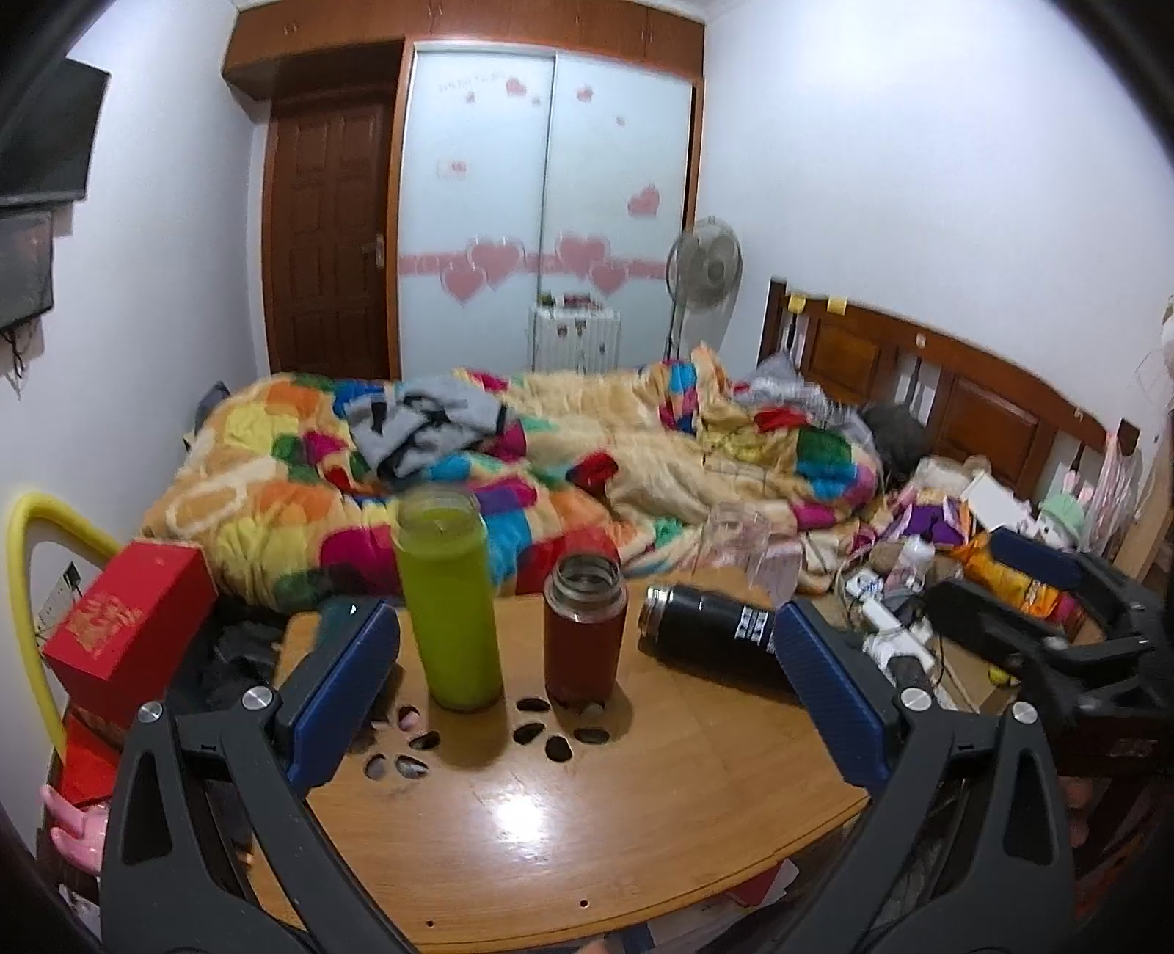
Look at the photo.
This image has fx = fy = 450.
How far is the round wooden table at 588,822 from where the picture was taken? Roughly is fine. 24 cm
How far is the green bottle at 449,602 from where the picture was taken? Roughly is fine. 27 cm
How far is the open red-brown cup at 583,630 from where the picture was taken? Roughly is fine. 30 cm
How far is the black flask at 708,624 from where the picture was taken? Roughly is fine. 36 cm
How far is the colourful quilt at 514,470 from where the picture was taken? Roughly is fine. 78 cm
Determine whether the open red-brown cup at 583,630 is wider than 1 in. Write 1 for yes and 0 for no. 1
